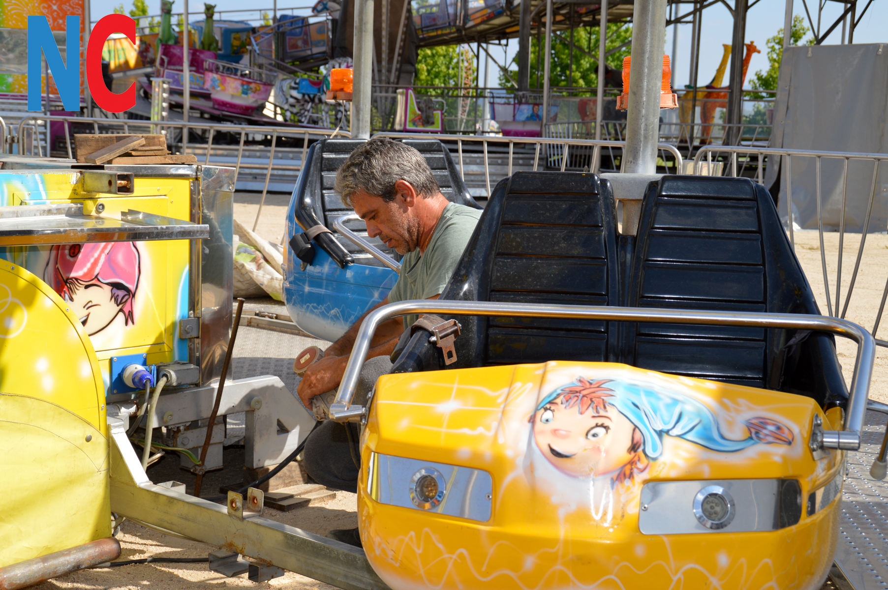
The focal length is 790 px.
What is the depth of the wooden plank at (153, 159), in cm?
238.1
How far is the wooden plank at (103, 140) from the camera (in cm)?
244.7
